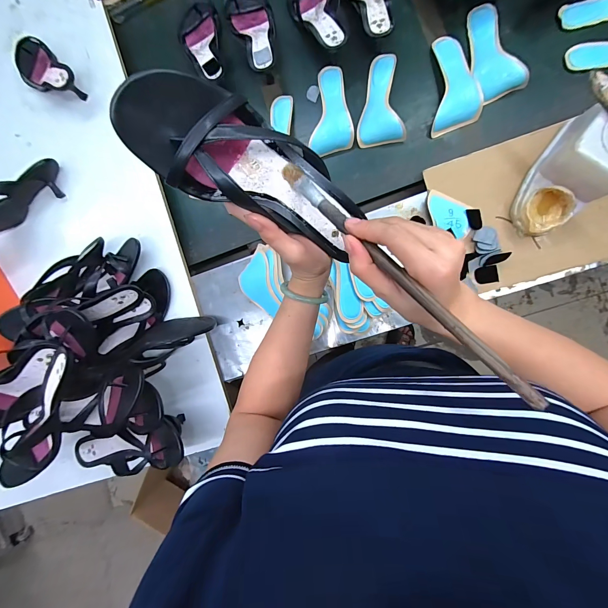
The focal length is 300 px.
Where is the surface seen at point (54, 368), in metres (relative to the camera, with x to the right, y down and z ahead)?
(-0.370, 0.096, 0.444)

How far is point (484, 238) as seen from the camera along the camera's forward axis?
0.53m

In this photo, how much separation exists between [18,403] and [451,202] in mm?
790

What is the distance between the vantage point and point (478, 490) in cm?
17.1

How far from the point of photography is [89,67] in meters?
0.66

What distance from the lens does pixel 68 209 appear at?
67.8 centimetres

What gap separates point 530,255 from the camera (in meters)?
0.53

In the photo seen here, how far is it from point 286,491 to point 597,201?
66.5 cm

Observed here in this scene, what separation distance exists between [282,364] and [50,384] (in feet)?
1.22

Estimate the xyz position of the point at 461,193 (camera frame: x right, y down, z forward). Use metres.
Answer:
(0.290, -0.204, 0.551)

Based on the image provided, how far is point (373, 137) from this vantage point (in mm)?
582

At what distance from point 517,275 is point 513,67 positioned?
0.37 meters

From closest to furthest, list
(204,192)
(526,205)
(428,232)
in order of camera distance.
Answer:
(428,232) < (204,192) < (526,205)

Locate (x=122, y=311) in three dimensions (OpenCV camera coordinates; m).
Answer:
(-0.329, 0.014, 0.544)

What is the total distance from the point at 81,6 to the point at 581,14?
101.9cm

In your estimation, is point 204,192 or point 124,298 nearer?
point 204,192

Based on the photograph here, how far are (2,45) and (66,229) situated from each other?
44.0cm

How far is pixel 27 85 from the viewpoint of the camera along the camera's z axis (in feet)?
2.20

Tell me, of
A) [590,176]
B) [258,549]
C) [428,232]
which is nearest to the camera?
[258,549]

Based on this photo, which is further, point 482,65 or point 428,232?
point 482,65

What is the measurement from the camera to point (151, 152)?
24.0 cm

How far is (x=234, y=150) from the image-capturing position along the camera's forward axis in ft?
0.92

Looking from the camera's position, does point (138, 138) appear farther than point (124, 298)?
No
